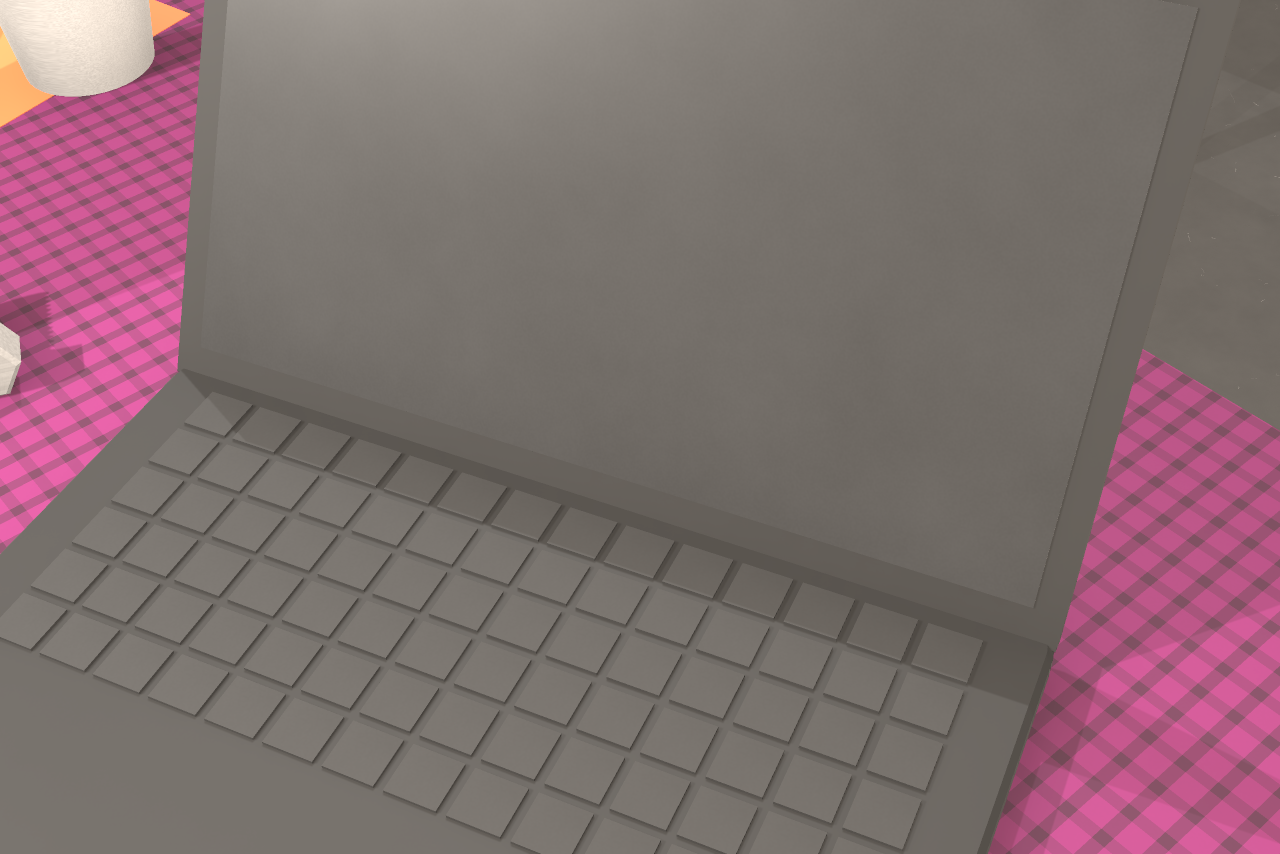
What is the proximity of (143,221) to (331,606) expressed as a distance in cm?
23.1

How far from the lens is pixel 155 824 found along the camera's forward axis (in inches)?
16.63

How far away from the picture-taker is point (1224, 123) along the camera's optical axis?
178.4 cm

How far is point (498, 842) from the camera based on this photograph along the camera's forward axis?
416 millimetres

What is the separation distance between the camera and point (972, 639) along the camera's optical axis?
0.458m

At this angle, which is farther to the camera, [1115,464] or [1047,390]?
[1115,464]

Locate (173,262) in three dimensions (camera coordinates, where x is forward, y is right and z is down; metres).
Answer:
(0.613, -0.176, -0.062)

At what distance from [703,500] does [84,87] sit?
0.369 meters

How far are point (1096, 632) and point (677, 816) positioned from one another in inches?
5.57

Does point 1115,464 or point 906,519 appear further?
point 1115,464

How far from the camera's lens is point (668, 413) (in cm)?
48.5

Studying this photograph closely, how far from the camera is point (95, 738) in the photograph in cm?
44.2

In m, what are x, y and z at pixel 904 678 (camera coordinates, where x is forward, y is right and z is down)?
(0.450, 0.073, 0.070)

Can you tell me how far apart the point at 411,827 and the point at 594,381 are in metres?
0.145

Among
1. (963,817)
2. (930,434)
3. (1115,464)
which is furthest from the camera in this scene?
(1115,464)

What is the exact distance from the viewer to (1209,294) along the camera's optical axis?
1.575 meters

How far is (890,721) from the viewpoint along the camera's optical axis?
1.444 feet

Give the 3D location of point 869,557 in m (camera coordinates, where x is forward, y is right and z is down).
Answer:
(0.472, 0.067, 0.038)

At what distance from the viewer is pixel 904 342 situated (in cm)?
45.1

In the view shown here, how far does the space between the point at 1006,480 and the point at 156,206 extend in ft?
1.188

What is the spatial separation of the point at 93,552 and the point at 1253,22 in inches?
69.94

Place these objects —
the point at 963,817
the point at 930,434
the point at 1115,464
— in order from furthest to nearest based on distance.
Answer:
the point at 1115,464 → the point at 930,434 → the point at 963,817
